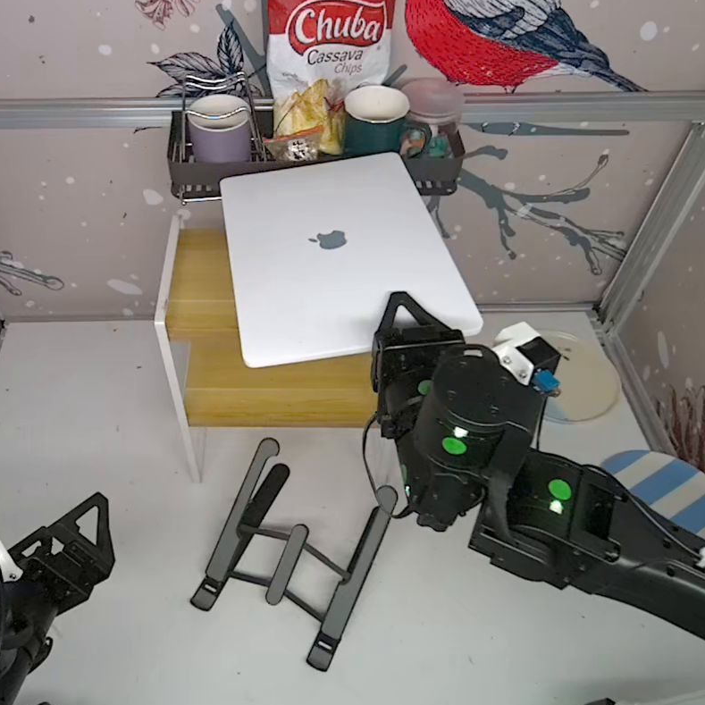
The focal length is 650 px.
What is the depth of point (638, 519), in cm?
43.3
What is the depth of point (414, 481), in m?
0.462
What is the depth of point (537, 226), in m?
1.169
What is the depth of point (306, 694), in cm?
81.0
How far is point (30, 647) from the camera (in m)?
0.533
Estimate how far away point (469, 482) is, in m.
0.430
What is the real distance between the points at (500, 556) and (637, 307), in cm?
96.4
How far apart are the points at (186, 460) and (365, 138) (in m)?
0.509
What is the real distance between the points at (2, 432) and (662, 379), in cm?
113.0
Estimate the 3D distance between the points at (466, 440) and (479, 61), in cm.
74.9
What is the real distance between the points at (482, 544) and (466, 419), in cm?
10.9
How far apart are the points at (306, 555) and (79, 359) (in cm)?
58.4
